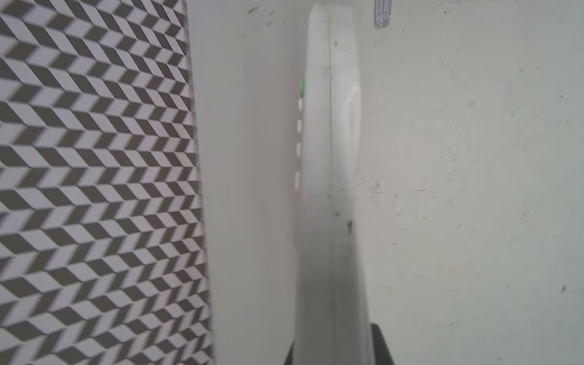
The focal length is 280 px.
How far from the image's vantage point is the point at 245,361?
0.497m

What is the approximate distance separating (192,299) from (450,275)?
0.450 meters

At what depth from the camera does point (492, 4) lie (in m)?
0.253

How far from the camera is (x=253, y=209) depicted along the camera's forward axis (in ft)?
1.525

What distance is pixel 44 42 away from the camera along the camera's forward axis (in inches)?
16.37

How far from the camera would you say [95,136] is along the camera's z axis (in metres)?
0.453

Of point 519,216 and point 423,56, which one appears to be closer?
point 519,216

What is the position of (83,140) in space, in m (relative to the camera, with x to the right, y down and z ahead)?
(-0.290, -0.055, 0.442)

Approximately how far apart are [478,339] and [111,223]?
0.506 m

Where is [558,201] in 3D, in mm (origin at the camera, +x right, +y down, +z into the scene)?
(243, 15, 230)

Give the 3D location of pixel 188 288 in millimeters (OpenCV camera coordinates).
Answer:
(-183, 182, 547)

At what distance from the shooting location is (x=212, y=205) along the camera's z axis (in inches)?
20.72

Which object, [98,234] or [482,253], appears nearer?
[482,253]

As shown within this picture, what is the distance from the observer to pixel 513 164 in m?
0.249

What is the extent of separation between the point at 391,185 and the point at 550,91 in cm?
17.0

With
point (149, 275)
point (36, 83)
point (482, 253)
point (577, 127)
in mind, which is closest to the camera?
point (577, 127)

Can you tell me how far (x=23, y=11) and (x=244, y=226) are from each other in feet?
1.251

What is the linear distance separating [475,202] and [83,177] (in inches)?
19.98

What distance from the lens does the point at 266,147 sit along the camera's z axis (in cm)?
44.1

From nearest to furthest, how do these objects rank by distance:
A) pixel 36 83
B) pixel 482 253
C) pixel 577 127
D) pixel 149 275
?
pixel 577 127 → pixel 482 253 → pixel 36 83 → pixel 149 275

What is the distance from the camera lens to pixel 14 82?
393mm

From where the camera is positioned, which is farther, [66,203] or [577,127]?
[66,203]

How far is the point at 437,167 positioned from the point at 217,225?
1.241 ft
